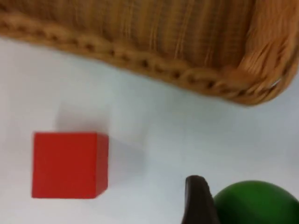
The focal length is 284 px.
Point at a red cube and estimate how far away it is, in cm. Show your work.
Pixel: (69, 165)
Opposite edges: (69, 198), (71, 132)
Span in pixels = √((71 - 69)² + (198 - 132)²) = 66 px
True span ≈ 4.7 cm
Distance from the camera = focal length × true span / span in pixels = 284 × 4.7 / 66 = 20.2 cm
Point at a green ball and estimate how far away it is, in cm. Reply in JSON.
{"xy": [254, 203], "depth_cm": 10.9}
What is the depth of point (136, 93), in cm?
25.7
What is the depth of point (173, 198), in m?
0.249
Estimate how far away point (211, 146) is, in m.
0.252
